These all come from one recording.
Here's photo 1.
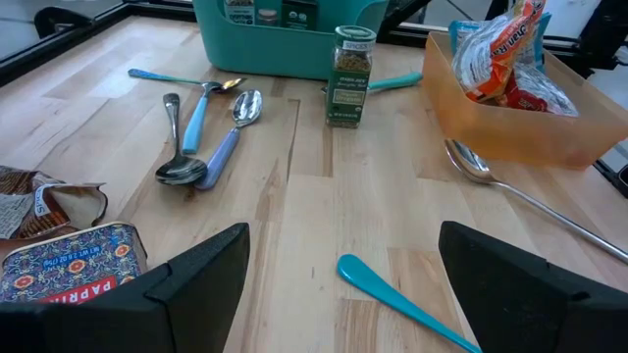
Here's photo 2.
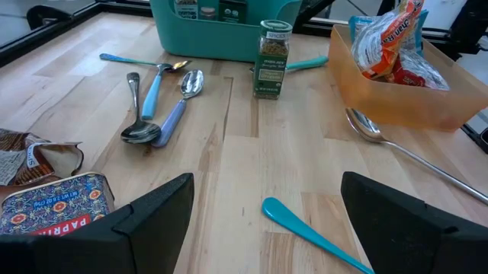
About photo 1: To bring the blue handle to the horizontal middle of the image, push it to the right.
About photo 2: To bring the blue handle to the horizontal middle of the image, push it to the right.
